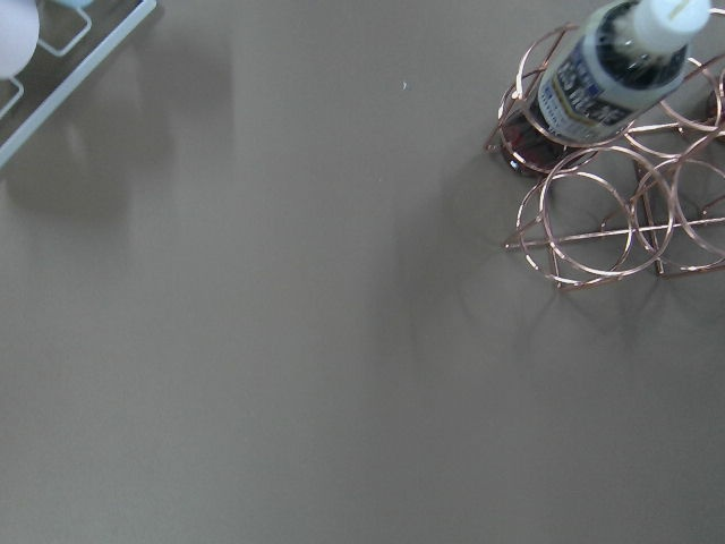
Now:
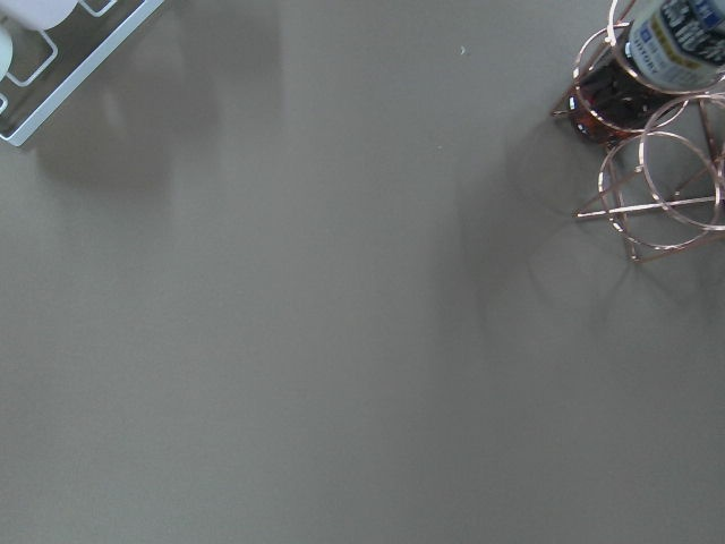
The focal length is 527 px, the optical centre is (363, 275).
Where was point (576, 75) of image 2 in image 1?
[499, 116]
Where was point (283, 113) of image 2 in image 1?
[234, 147]
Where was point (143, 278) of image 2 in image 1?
[103, 302]
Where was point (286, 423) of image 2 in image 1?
[232, 437]
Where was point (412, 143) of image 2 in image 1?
[354, 176]
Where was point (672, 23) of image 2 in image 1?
[565, 86]
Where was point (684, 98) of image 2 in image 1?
[588, 149]
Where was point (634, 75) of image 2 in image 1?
[539, 128]
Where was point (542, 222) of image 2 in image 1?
[473, 252]
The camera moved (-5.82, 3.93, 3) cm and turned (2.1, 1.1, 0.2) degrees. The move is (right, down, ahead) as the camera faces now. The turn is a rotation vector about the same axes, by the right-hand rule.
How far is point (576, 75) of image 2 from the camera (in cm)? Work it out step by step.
Match in image 1: (499, 116)
Lens distortion: small
Without the rotation = (499, 116) rotated by (-2.1, -1.1, -0.2) degrees = (486, 137)
Disparity in x = 486 − 576 = -90 px
Pixels from centre = 486 − 363 = 123 px
Depth = (focal length × move right − pixels from centre × move ahead) ÷ disparity = (527 × (-5.82) − 123 × 3) ÷ (-90) = (-3067.14 − 369) ÷ (-90) = -3436.14 ÷ (-90) = 38.2 cm
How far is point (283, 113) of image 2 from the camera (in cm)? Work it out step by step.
Match in image 1: (234, 147)
Lens distortion: small
Without the rotation = (234, 147) rotated by (-2.1, -1.1, -0.2) degrees = (224, 167)
Disparity in x = 224 − 283 = -59 px
Pixels from centre = 224 − 363 = -139 px
Depth = (focal length × move right − pixels from centre × move ahead) ÷ disparity = (527 × (-5.82) − (-139) × 3) ÷ (-59) = (-3067.14 − (-417)) ÷ (-59) = -2650.14 ÷ (-59) = 44.9 cm
